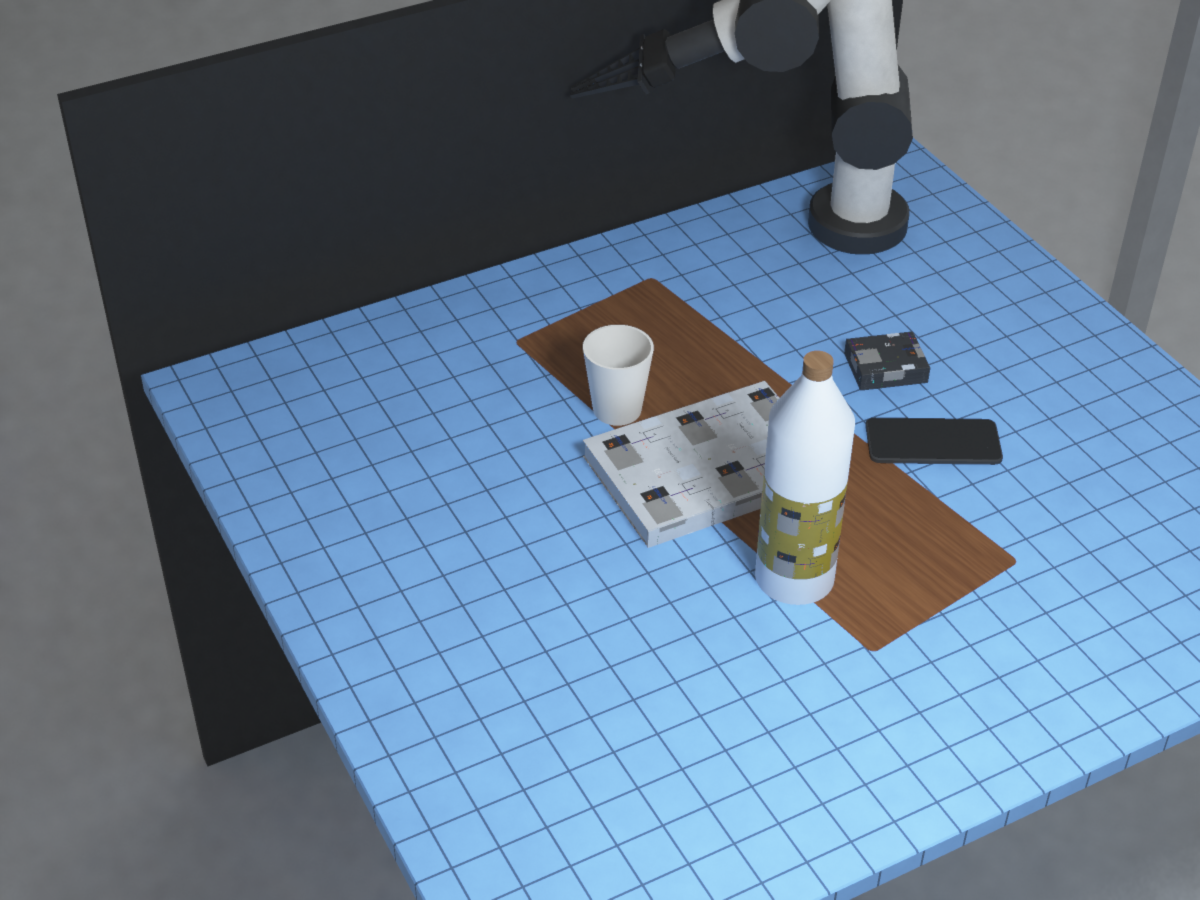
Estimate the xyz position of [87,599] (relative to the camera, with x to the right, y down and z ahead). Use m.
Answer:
(-0.884, 0.258, 3.211)

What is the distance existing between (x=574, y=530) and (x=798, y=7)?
70.0 centimetres

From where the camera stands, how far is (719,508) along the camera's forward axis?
2.111 metres

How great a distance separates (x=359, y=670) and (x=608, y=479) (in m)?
0.382

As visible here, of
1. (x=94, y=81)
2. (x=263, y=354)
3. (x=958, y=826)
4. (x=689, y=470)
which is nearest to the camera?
(x=958, y=826)

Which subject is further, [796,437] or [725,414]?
[725,414]

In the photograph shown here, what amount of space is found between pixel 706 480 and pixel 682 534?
0.074 meters

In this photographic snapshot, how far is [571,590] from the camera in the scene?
2.049 m

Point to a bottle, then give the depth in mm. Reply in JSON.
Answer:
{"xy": [804, 486], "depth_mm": 1915}

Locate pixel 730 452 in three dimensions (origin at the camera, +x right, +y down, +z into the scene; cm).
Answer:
(15.3, 0.3, 217.6)

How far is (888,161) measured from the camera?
241.5cm

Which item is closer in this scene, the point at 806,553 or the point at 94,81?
the point at 806,553

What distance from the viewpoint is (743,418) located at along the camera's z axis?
222.0cm

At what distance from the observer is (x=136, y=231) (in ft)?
7.471

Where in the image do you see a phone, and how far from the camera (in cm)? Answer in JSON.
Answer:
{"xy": [933, 441], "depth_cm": 222.0}

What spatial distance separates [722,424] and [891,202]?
0.514 meters

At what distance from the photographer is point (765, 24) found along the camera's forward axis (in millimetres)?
2281

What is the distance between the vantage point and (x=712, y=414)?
222.5cm

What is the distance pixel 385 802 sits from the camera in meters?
1.837
